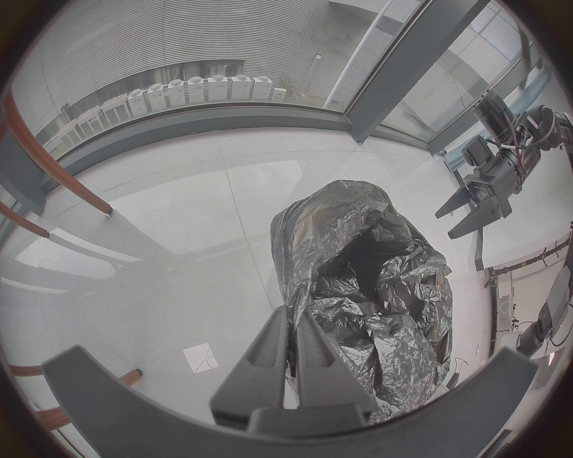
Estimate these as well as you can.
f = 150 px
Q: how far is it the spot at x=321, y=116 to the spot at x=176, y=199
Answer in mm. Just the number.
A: 633
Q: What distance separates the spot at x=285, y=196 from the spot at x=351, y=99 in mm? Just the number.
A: 623
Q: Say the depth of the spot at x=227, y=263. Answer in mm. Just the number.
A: 334
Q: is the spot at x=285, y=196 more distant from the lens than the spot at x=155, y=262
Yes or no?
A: yes
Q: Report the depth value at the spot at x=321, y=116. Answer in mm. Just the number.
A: 563
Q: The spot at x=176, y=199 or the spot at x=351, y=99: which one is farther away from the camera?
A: spot at x=351, y=99
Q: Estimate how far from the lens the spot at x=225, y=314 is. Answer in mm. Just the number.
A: 296
